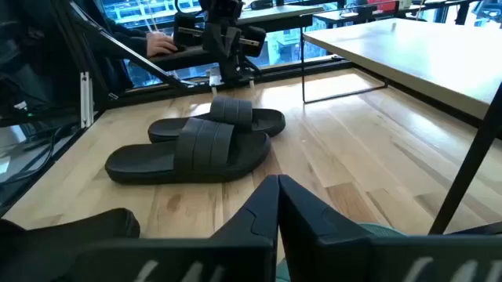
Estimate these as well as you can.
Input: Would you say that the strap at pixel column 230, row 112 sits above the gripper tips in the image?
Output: Yes.
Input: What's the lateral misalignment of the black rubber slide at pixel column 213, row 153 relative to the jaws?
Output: Around 6.9 cm to the left.
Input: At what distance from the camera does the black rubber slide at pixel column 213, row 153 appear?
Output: Roughly 34.9 cm from the viewpoint.
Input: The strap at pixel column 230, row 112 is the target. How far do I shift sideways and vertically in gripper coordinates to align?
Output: The gripper should go 5.3 cm to the left and 4.9 cm down.
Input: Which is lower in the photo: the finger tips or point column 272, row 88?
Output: The finger tips are lower in the photo.
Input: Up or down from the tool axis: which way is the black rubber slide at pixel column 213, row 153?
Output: Shift down.
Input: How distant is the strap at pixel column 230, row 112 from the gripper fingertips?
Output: It's 33.4 cm.
